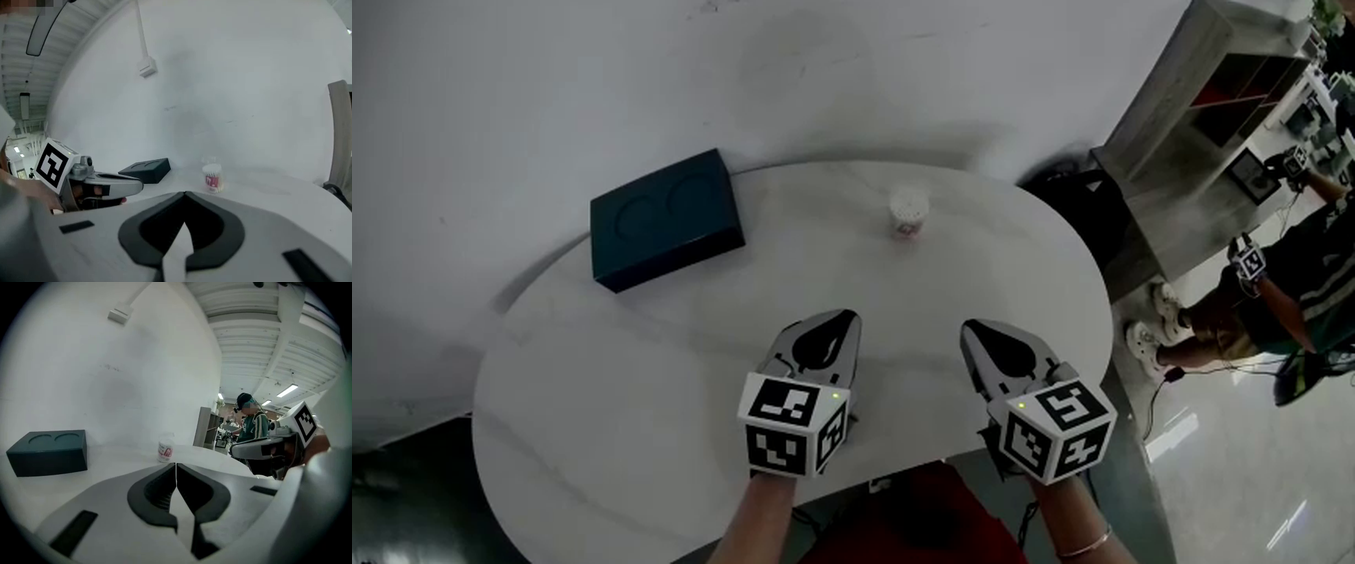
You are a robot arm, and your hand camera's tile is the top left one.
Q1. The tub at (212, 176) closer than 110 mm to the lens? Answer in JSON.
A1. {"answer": false}

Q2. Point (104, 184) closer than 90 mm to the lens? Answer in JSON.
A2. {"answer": false}

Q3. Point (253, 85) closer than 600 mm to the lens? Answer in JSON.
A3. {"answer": true}

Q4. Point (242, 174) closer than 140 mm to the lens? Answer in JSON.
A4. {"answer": false}

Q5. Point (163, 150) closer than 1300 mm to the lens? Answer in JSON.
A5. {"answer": true}

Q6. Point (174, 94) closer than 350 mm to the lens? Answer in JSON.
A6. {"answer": false}

